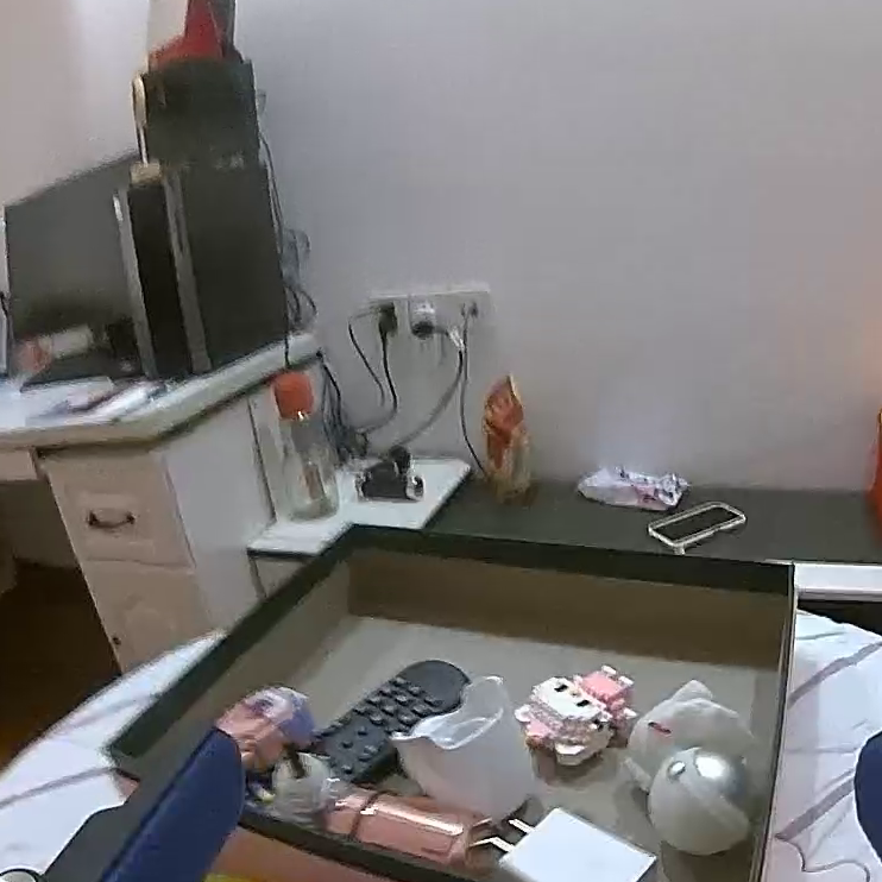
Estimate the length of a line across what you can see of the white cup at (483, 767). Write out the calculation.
Physical size ≈ 5.2 cm
Edges: (444, 714), (516, 811)
Apparent size = √((516 - 444)² + (811 - 714)²) = 121 px
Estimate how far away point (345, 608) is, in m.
0.46
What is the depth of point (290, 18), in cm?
113.8
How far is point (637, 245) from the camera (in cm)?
121.9
